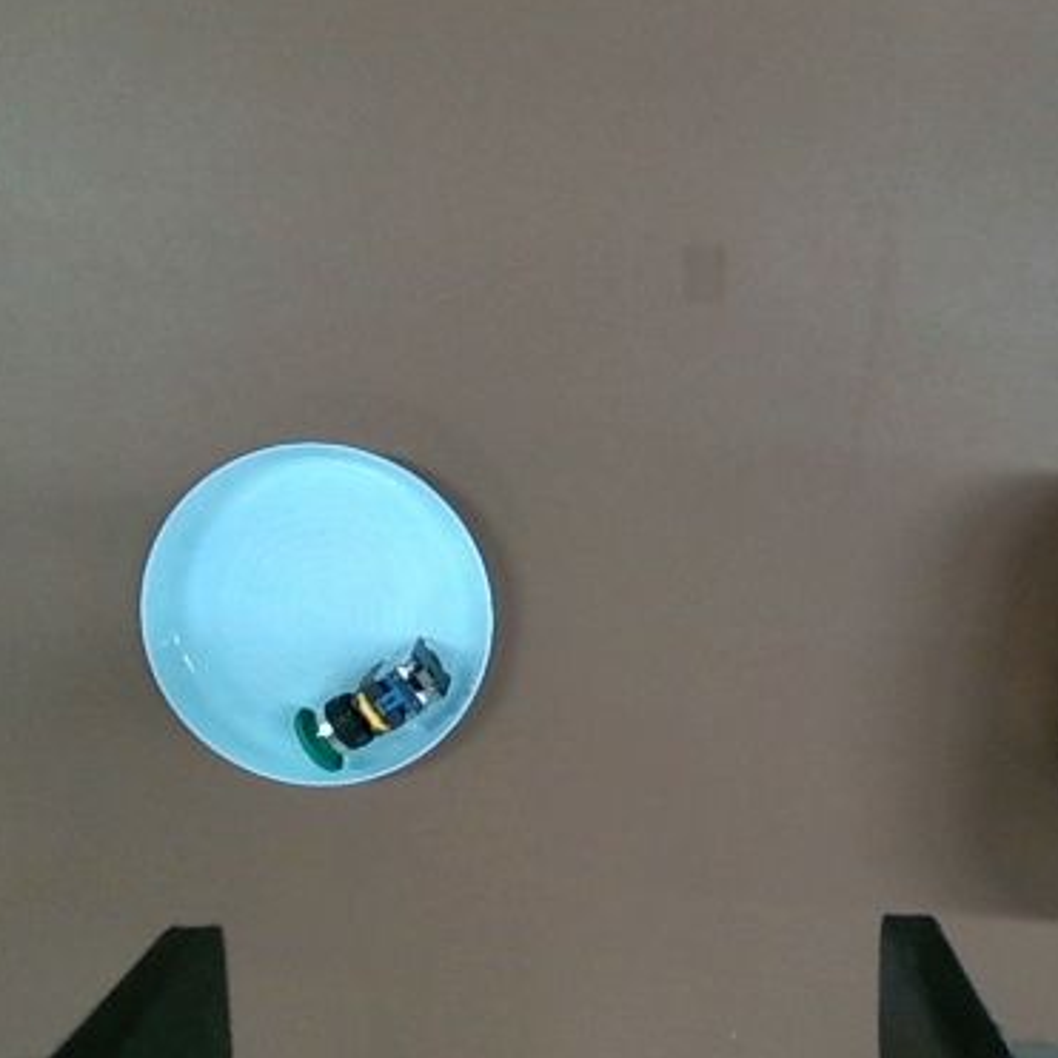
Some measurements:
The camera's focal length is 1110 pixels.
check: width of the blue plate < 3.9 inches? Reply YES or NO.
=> NO
